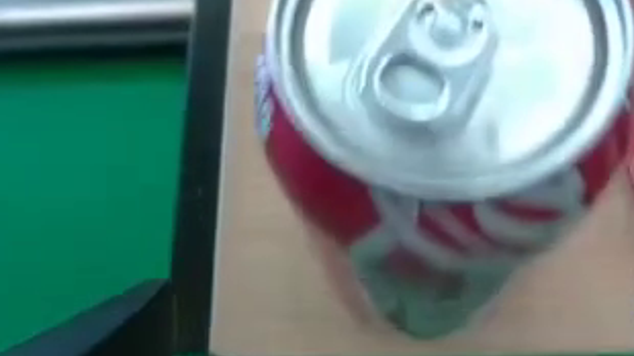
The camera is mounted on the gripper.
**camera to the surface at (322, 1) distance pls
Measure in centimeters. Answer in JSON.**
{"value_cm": 11.5}

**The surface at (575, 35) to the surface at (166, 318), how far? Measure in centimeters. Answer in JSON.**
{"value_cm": 7.9}

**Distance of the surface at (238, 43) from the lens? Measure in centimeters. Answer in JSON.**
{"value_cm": 24.3}

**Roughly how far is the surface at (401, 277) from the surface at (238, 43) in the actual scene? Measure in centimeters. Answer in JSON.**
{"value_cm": 14.2}

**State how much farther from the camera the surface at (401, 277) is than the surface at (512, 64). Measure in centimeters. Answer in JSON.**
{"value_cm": 2.1}

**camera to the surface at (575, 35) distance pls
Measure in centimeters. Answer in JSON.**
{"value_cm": 10.5}

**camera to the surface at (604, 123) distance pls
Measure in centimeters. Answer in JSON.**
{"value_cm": 10.0}

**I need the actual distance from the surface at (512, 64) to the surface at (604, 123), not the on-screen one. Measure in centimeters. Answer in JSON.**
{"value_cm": 1.7}

